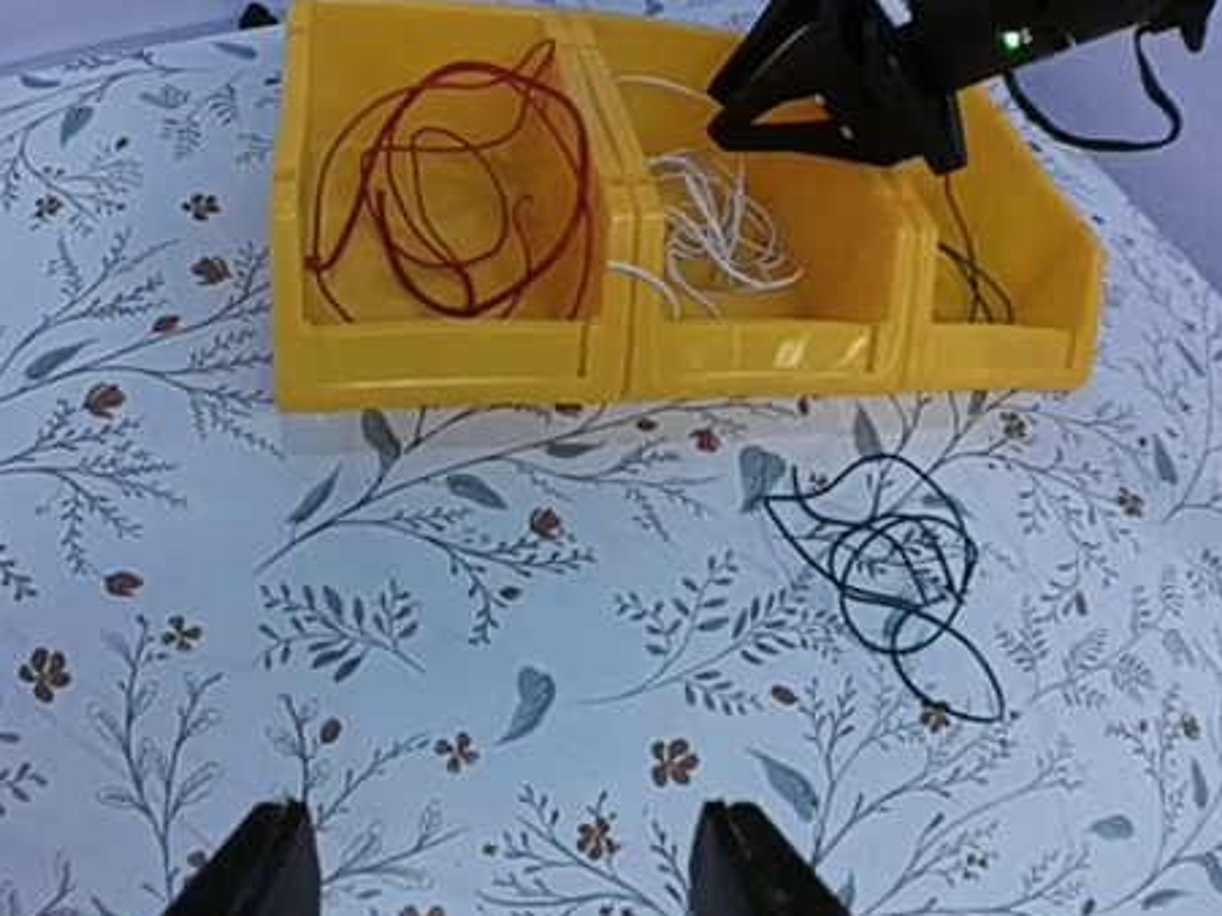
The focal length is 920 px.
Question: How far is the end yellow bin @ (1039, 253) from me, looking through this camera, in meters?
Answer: It's roughly 0.398 meters from the lens.

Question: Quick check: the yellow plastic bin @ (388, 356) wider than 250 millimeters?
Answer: nope

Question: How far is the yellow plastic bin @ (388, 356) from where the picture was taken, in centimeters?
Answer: Around 30.3 centimeters.

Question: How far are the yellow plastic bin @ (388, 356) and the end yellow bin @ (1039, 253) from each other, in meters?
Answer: Approximately 0.319 meters.

